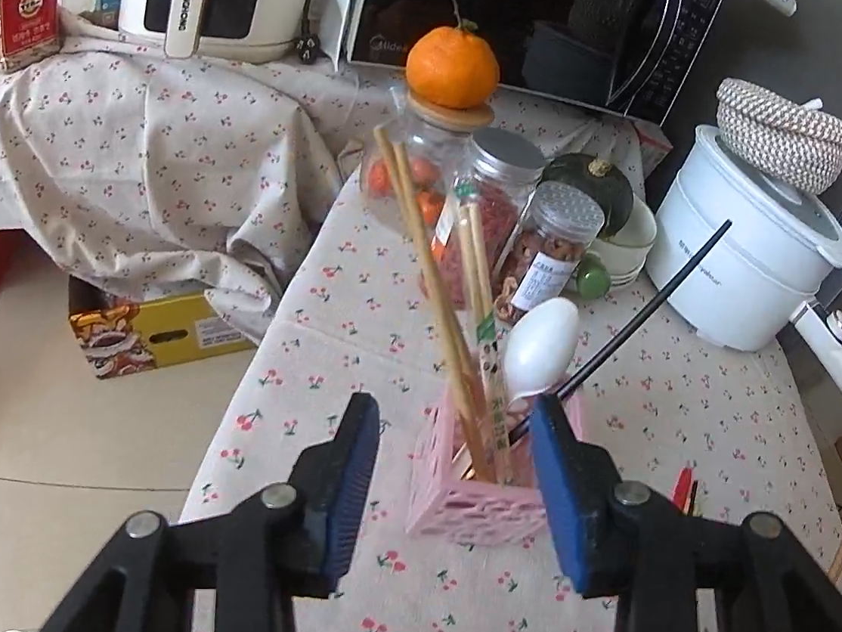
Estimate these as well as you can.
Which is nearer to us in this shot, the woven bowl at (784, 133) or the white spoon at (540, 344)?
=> The white spoon.
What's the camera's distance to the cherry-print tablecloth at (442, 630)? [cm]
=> 21.2 centimetres.
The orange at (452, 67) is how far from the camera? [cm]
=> 35.2 centimetres.
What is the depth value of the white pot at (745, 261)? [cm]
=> 39.4 centimetres.
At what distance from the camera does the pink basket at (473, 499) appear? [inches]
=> 7.9 inches.
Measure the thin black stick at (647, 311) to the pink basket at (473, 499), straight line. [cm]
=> 13.1 centimetres.
